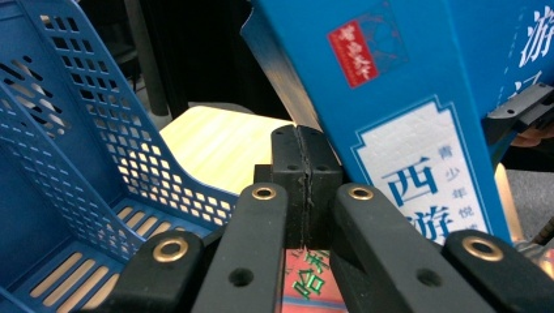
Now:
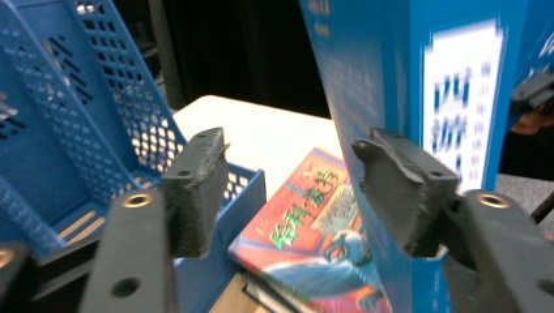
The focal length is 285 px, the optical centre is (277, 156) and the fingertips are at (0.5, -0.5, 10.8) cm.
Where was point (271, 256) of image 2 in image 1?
[297, 311]
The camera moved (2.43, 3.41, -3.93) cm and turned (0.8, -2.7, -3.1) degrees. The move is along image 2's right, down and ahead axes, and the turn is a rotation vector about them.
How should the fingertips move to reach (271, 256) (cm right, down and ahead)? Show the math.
Same point in image 1: (297, 311)
Lens distortion: small
Corrected for the turn = (297, 311) rotated by (-0.8, 2.7, 3.1) degrees = (302, 318)
Parallax in y = 318 - 256 = 62 px
Pixels from centre = 318 - 156 = 162 px
Depth = (focal length × move down - pixels from centre × move ahead) / parallax = (285 × 3.41 - 162 × (-3.93)) / 62 = (971.85 - (-636.66)) / 62 = 1608.51 / 62 = 25.9 cm
Right of the camera = (x - centre x) × depth / focal length = (271 - 277) × 25.9 / 285 = -0.5 cm
Down from the camera = (y - centre y) × depth / focal length = (256 - 156) × 25.9 / 285 = 9.1 cm
Offset = (right, down, depth) - fingertips = (-0.5, 9.1, 25.9) - (0.5, -0.5, 10.8) = (-1.0, 9.6, 15.1) cm
Between the fingers? no
